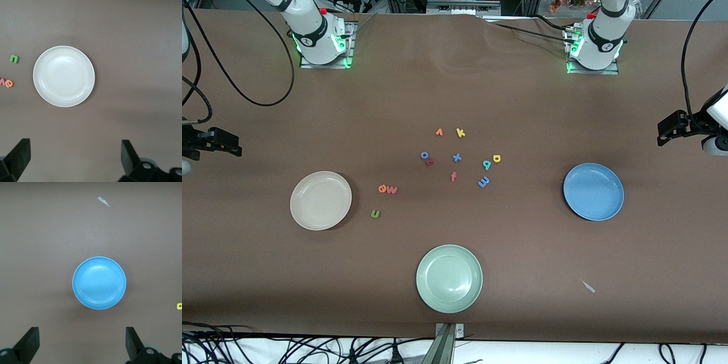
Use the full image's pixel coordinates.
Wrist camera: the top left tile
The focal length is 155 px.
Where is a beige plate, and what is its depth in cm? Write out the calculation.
Pixel: (64, 76)
Edge pixels: (32, 76), (95, 76)
Apparent span = 95 - 32 = 63 px
True span: about 20.0 cm
Distance = focal length * true span / apparent span = 155 * 20.0 / 63 = 49.2 cm
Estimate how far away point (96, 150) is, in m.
0.574
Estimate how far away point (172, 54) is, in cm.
49.2
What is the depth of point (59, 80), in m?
0.518
